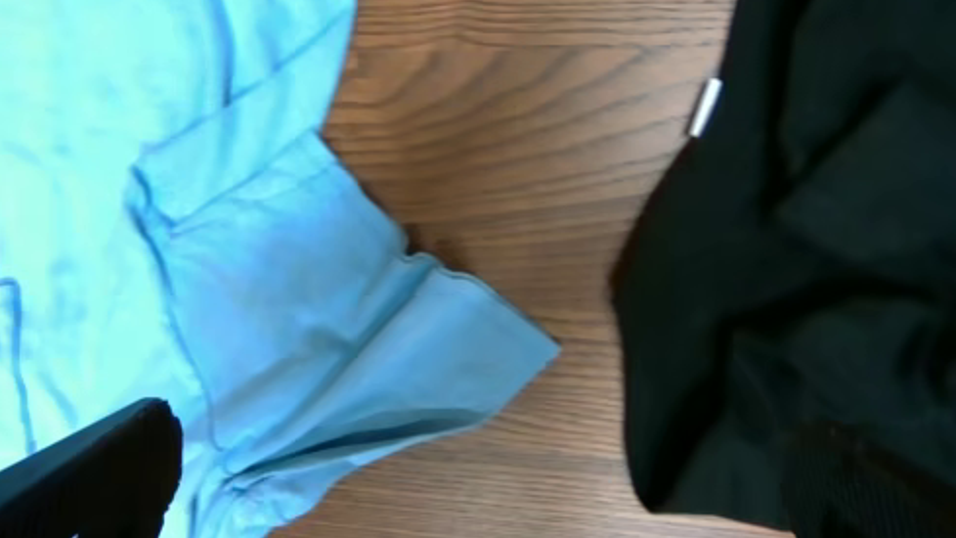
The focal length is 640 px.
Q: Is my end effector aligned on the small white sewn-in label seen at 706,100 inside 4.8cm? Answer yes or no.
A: No
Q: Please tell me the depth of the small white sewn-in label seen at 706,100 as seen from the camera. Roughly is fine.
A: 28cm
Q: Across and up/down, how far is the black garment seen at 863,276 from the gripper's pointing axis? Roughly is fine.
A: Right: 16cm, then down: 7cm
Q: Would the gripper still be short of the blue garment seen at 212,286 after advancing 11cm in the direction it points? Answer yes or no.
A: Yes
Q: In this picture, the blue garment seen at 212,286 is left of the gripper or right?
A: Left
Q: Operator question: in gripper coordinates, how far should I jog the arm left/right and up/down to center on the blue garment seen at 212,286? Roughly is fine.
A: Left: 13cm, then down: 9cm
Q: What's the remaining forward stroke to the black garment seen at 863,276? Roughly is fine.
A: 16cm
